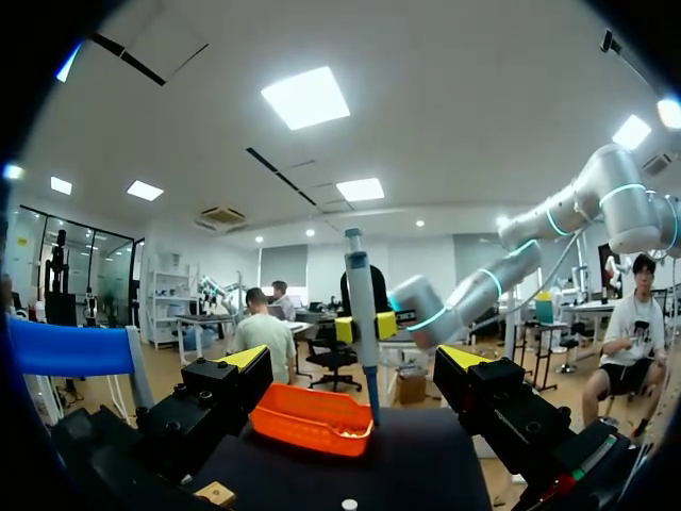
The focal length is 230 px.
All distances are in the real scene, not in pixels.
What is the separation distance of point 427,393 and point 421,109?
9.424 feet

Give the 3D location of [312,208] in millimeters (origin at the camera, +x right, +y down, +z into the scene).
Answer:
(-673, -1019, 3836)

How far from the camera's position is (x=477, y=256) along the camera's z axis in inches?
191.60

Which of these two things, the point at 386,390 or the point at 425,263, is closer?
the point at 386,390

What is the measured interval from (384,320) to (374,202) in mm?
3685

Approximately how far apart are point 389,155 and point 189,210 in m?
3.563

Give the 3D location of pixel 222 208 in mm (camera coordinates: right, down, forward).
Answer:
(-2257, -1028, 3445)

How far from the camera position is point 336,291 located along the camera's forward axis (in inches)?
218.30

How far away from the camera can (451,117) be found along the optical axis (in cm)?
161.4

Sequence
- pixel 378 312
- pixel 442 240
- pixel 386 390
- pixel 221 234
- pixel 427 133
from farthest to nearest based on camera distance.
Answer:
pixel 442 240 → pixel 221 234 → pixel 427 133 → pixel 386 390 → pixel 378 312

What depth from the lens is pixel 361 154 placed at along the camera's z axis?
92.13 inches

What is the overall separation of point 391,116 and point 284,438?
7.372ft

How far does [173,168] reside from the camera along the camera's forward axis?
2.023m

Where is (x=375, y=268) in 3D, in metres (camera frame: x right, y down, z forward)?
(0.037, 0.004, 0.341)

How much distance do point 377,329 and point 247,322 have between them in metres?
1.536

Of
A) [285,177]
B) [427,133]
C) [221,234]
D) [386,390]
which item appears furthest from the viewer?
[221,234]

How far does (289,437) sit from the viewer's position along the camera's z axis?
36.8cm

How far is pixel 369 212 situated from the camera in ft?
12.743

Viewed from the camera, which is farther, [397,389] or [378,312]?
[397,389]

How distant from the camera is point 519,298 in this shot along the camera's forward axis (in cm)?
434.0

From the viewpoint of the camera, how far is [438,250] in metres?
5.112

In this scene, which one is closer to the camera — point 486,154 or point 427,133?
point 427,133

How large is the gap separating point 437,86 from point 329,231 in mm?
3835
